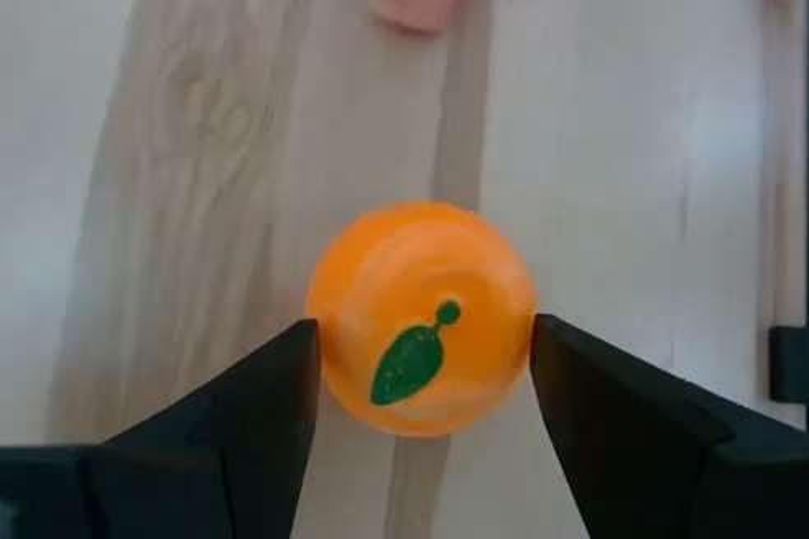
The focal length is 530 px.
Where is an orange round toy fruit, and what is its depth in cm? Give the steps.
Location: (421, 299)
Endpoints: (397, 207), (452, 431)
Apparent size = sqrt((452 - 397)^2 + (431 - 207)^2) = 231 px
Physical size ≈ 4.9 cm
Distance = focal length * physical size / apparent size = 530 * 4.9 / 231 = 11.2 cm
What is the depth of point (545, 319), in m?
0.104
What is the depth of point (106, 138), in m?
0.138
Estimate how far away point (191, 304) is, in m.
0.138
